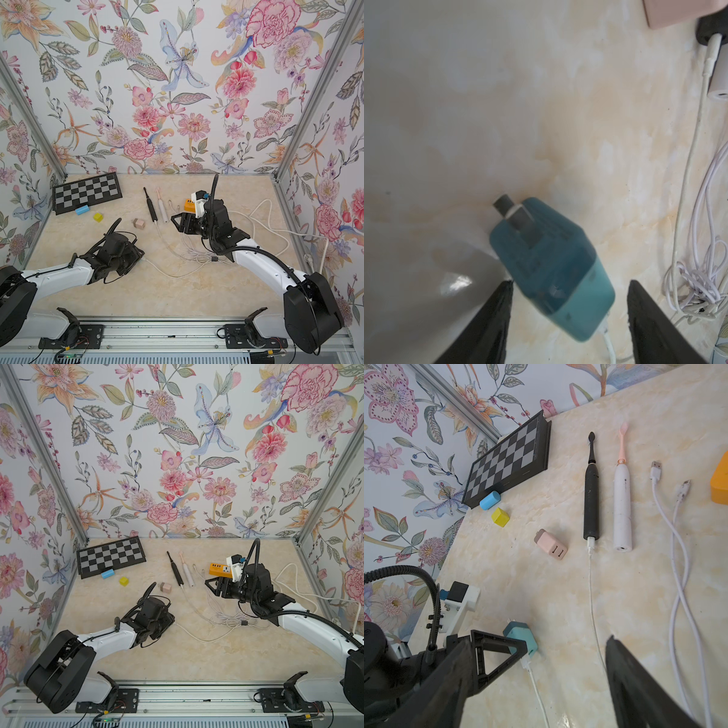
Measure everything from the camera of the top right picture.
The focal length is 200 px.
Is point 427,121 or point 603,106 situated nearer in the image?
point 427,121

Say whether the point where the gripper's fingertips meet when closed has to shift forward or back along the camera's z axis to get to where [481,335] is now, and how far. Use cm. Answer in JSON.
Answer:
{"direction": "back", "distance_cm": 2.6}

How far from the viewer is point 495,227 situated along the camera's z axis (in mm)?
93

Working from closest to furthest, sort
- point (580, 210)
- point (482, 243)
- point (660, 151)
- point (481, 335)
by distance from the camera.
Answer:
point (481, 335) < point (482, 243) < point (580, 210) < point (660, 151)

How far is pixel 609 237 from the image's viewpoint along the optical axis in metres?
0.141

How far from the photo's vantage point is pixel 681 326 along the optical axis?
0.283 metres

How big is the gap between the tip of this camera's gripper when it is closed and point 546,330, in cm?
5.1

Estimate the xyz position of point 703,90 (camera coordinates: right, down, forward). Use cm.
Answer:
(13.3, -7.2, 15.5)

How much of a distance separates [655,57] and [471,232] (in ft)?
0.468

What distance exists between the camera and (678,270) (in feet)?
0.741

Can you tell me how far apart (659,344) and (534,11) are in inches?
4.73

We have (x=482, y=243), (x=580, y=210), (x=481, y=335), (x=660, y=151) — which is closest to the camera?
(x=481, y=335)

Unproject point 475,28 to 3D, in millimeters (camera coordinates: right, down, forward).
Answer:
(-24, -50, 73)

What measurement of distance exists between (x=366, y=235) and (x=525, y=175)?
0.056 meters

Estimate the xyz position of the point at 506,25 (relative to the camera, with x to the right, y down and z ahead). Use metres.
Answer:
(-0.014, -0.055, 0.077)

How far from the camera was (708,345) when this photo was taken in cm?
42.8

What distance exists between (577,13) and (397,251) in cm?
11.5

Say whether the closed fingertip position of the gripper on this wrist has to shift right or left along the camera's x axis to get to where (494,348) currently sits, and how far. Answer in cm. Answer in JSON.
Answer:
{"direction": "left", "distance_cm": 3.2}

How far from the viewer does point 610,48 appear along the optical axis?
0.339 feet

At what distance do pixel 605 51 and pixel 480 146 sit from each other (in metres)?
0.078

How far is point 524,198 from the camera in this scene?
9.9cm

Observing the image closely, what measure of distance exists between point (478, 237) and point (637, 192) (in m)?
0.112

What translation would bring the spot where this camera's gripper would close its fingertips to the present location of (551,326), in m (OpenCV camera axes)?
(-0.008, 0.036, 0.035)

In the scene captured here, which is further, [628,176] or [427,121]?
[628,176]

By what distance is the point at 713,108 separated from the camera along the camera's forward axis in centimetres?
18.4

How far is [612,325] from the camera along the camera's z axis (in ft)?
0.558

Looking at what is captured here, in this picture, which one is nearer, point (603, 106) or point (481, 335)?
point (481, 335)
